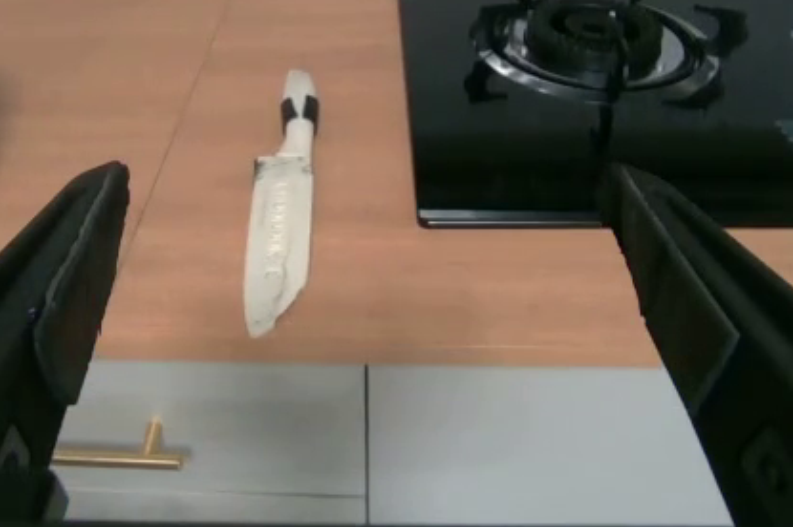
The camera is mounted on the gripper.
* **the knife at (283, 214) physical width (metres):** 0.043
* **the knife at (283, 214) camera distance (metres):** 0.413
